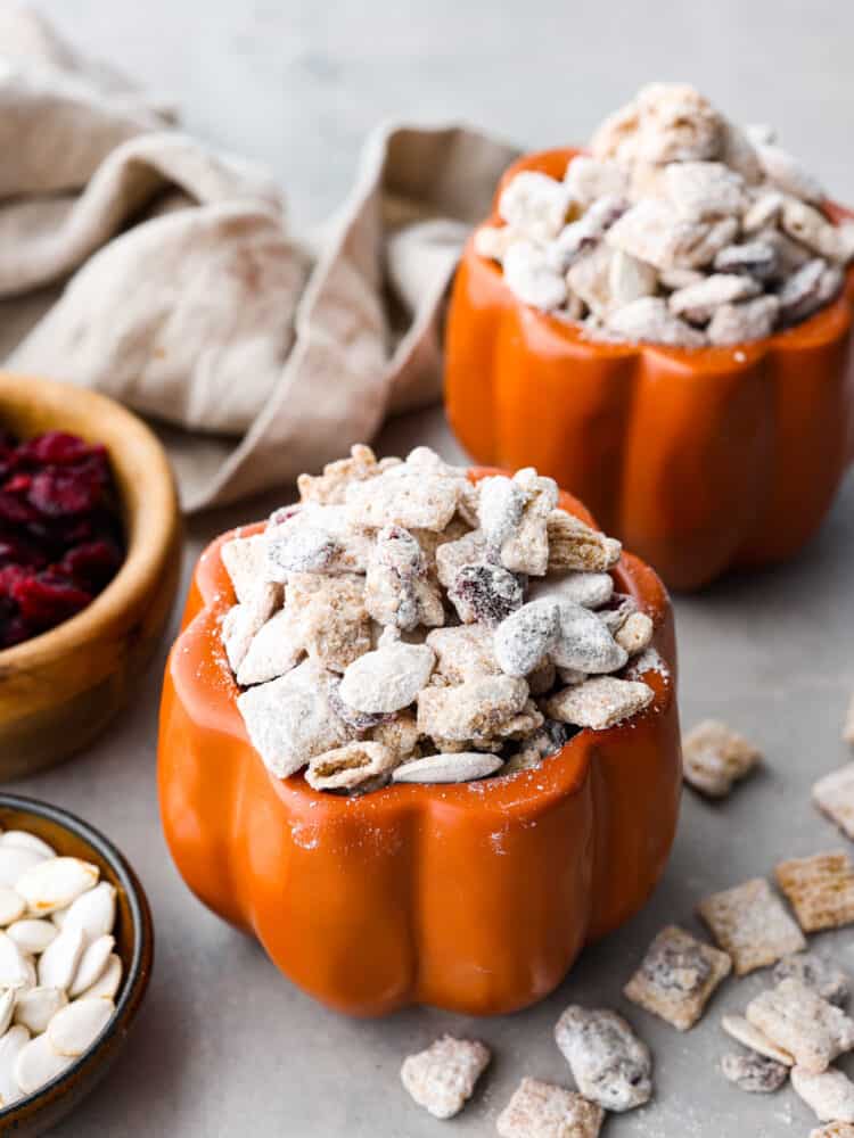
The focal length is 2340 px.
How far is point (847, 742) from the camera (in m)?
0.57
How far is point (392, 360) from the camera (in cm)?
66.5
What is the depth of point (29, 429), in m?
0.60
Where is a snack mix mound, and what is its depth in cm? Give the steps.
Location: (427, 627)
Edges: (222, 627), (649, 624)
Size in pixels = sqrt((649 - 222)^2 + (627 - 624)^2) = 427 px
Real size: about 8.6 cm
Distance from the camera = focal length * real size / size in pixels = 2340 * 8.6 / 427 = 47.1 cm
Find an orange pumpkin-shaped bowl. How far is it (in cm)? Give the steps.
Location: (415, 846)
Edges: (164, 818), (665, 859)
Size in pixels = sqrt((665 - 164)^2 + (859 - 818)^2) = 503 px
Real size: about 10.2 cm
Distance from the camera = focal length * real size / size in pixels = 2340 * 10.2 / 503 = 47.5 cm
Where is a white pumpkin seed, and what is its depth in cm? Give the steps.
Location: (54, 882)
Edges: (15, 887), (98, 876)
Size in pixels = sqrt((98 - 15)^2 + (887 - 876)^2) = 84 px
Real size: about 1.8 cm
Distance from the camera = focal length * real size / size in pixels = 2340 * 1.8 / 84 = 50.1 cm
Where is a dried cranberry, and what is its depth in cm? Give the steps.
Location: (47, 601)
Edges: (11, 598), (88, 603)
Size in pixels = sqrt((88 - 11)^2 + (603 - 598)^2) = 77 px
Real size: about 1.8 cm
Distance from the camera = focal length * real size / size in pixels = 2340 * 1.8 / 77 = 54.7 cm
